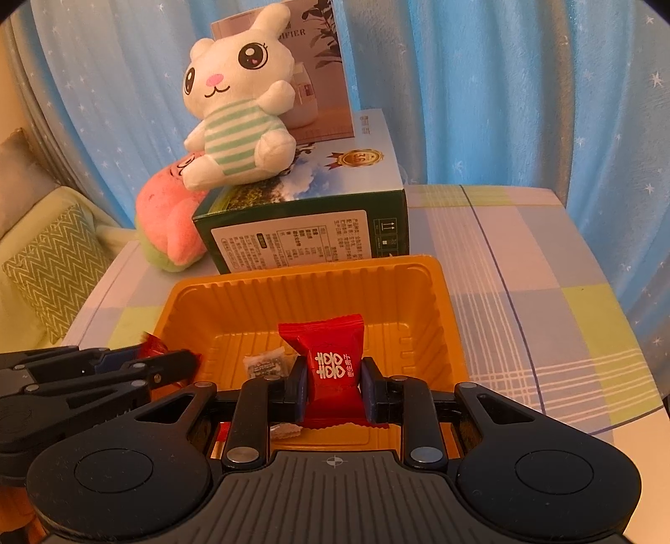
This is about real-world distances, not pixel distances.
The segment joining the spot at (436,337) and the spot at (518,314) has a length of 129 mm.
Of the spot at (518,314) and the spot at (441,368), the more remote from the camera is the spot at (518,314).
The distance from the camera to the spot at (442,139) exceeds that to the spot at (576,461) by 476 mm.
Ranking the spot at (542,192) and the spot at (555,324) by depth, the farther comes out as the spot at (542,192).
In the real scene, the spot at (576,461) and the spot at (441,368) are separated by 182 mm, point to point.
